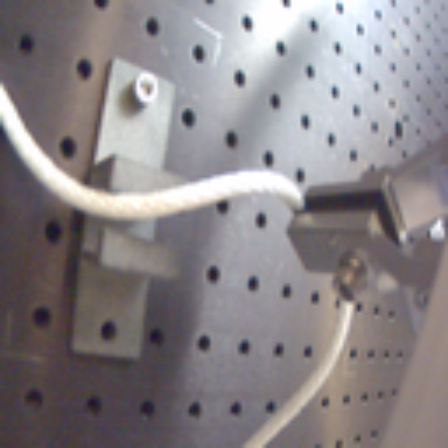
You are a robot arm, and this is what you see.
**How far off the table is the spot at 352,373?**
0.0 cm

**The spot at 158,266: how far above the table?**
2.9 cm

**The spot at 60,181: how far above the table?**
2.1 cm

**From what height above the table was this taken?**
14.2 cm

